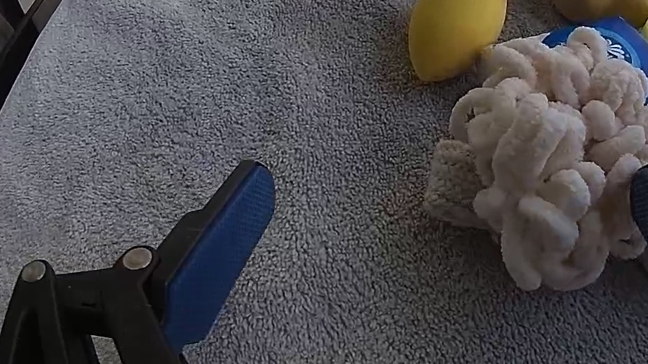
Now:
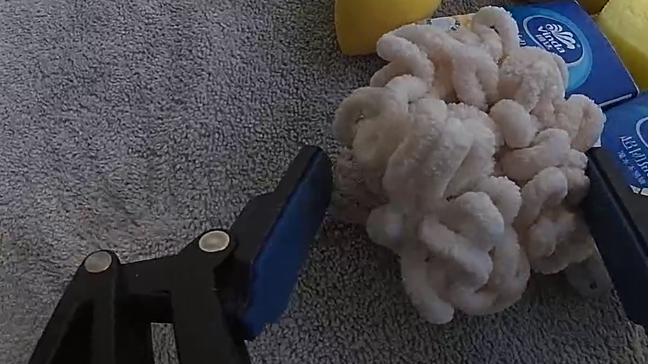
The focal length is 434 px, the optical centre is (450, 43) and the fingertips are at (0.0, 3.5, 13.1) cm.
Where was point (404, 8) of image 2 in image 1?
[470, 37]
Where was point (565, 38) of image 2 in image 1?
[615, 50]
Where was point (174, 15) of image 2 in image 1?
[257, 59]
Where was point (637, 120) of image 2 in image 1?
out of view
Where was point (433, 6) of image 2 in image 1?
[495, 34]
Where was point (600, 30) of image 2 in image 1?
[646, 41]
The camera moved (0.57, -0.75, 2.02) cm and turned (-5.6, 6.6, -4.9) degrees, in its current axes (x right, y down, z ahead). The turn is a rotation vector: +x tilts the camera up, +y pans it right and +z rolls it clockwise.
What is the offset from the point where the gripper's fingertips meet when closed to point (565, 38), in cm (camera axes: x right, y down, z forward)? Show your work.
Same point in image 1: (615, 50)
Lens distortion: small
With the camera's turn undone = (615, 50) rotated by (5.6, -6.6, 4.9) degrees = (561, 20)
Parallax in y = 20 - 38 = -18 px
Pixels from centre = 20 - 43 = -23 px
Depth = (focal length · move down - pixels from centre · move ahead) / parallax = (434 · (-0.75) - (-23) · 2.02) / (-18) = (-325.5 - (-46.46)) / (-18) = -279.04 / (-18) = 15.5 cm
Right of the camera = (x - centre x) · depth / focal length = (565 - 450) · 15.5 / 434 = 4.1 cm
Down from the camera = (y - centre y) · depth / focal length = (38 - 43) · 15.5 / 434 = -0.2 cm
Offset = (right, down, depth) - fingertips = (4.1, -0.2, 15.5) - (0.0, 3.5, 13.1) = (4.1, -3.7, 2.4) cm
Between the fingers? no
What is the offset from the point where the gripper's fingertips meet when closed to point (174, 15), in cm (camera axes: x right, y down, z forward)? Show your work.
Same point in image 1: (257, 59)
Lens distortion: too large to triangulate
Estimated depth ≈ 15.8 cm
Right of the camera ≈ -11.8 cm
Down from the camera ≈ -1.2 cm
Offset = (right, down, depth) - fingertips = (-11.8, -1.2, 15.8) - (0.0, 3.5, 13.1) = (-11.8, -4.7, 2.7) cm
Between the fingers? no
